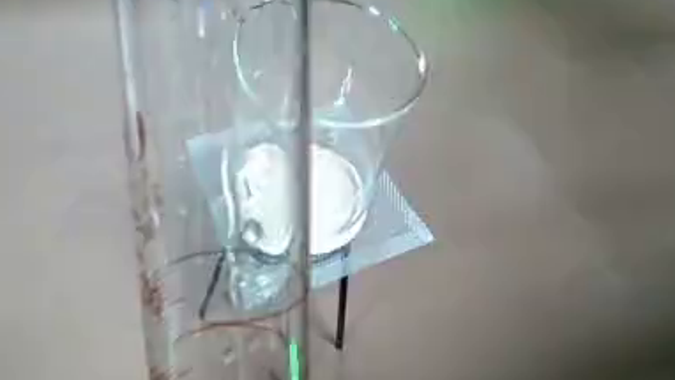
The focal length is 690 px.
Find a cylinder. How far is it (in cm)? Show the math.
Pixel: (216, 145)
Opposite edges: (140, 277), (308, 277)
Size in pixels = 308 - 140 = 168 px
Actual size ~ 3.2 cm
Distance from the camera = focal length * actual size / size in pixels = 690 * 3.2 / 168 = 13.1 cm
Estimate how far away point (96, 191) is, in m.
0.568
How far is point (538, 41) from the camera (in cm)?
75.2
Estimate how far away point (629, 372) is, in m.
0.545
